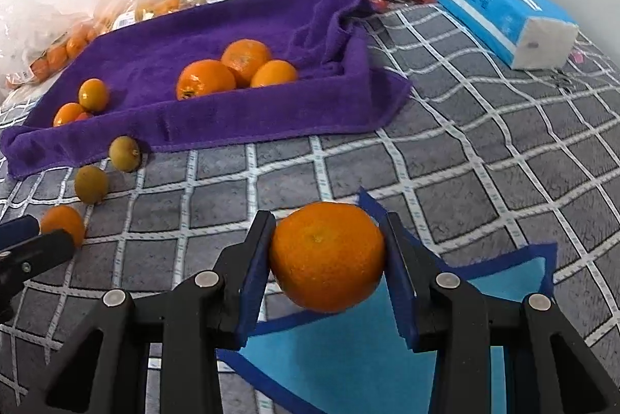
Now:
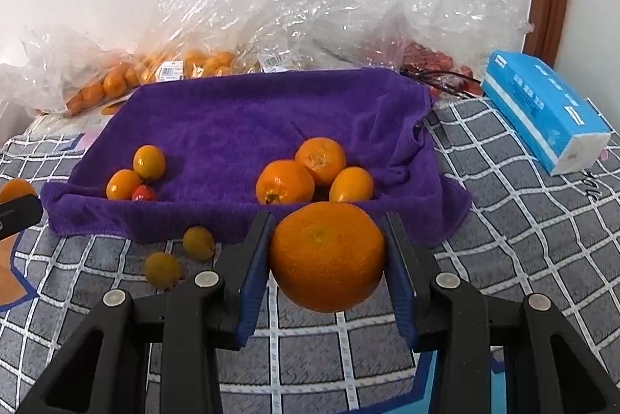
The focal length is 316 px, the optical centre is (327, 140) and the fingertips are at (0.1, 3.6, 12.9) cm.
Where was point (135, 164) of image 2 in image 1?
[80, 98]
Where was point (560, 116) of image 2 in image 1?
[512, 2]
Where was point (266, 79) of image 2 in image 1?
[209, 10]
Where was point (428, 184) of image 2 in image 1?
[354, 66]
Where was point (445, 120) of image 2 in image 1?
[390, 25]
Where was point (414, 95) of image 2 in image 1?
out of view
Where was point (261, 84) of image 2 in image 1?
[205, 15]
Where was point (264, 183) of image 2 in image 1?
[182, 82]
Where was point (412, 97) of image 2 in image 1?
out of view
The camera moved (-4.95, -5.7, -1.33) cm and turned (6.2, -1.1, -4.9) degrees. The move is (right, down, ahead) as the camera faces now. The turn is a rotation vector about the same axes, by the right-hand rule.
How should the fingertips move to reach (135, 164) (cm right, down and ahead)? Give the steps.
Same point in image 1: (80, 98)
Lens distortion: too large to triangulate
Estimated depth ≈ 25.2 cm
Right of the camera ≈ -17.8 cm
Down from the camera ≈ 2.3 cm
From the fingertips = (right, down, depth) - fingertips = (-17.8, 2.3, 25.2) - (0.1, 3.6, 12.9) = (-17.9, -1.3, 12.3) cm
Between the fingers? no
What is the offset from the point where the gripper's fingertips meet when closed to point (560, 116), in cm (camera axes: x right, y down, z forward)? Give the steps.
Same point in image 1: (512, 2)
Lens distortion: too large to triangulate
Estimated depth ≈ 23.7 cm
Right of the camera ≈ 21.8 cm
Down from the camera ≈ -2.3 cm
From the fingertips = (right, down, depth) - fingertips = (21.8, -2.3, 23.7) - (0.1, 3.6, 12.9) = (21.7, -5.9, 10.8) cm
Between the fingers? no
